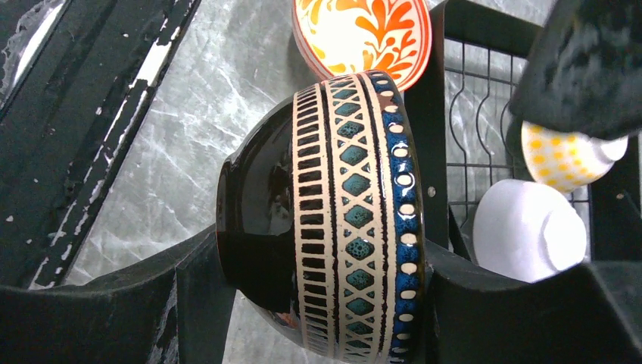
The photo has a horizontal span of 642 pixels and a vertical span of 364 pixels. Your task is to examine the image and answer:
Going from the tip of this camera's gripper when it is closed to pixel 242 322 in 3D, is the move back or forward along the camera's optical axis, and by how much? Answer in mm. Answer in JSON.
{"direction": "forward", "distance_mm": 92}

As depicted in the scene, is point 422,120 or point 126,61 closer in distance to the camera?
point 126,61

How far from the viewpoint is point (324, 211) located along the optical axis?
0.276 ft

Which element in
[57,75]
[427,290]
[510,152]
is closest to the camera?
[427,290]

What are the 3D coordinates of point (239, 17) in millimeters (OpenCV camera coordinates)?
(-68, -126, 253)

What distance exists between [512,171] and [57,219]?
0.406 metres

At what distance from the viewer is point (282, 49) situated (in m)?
0.267

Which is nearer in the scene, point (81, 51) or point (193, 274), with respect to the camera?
point (193, 274)

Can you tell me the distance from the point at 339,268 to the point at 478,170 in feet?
0.968

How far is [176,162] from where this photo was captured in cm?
22.8

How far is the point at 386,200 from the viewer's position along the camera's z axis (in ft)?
0.267

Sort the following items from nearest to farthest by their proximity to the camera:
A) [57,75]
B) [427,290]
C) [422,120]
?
[427,290] → [57,75] → [422,120]

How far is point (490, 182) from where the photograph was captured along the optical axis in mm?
340

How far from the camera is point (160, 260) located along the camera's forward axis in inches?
3.57

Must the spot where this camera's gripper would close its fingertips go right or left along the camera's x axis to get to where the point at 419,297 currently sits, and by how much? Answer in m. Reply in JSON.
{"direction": "right", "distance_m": 0.030}

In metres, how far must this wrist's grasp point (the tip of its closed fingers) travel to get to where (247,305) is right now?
0.131

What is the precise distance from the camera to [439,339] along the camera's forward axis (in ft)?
0.243

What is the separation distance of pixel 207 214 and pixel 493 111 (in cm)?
30.3

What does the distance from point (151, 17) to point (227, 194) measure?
0.186 meters

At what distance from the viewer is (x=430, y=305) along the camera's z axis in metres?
0.080

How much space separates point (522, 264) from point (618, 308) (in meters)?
0.291

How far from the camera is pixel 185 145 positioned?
0.758 ft

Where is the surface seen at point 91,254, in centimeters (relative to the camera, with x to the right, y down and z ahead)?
(-14.7, 4.6, 20.4)

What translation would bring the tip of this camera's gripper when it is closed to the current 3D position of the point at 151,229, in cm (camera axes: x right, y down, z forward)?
(-11.2, 1.4, 6.9)

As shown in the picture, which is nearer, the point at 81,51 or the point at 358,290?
the point at 358,290

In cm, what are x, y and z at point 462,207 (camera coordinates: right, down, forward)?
(13.3, 2.6, 32.2)

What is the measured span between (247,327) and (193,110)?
0.163 m
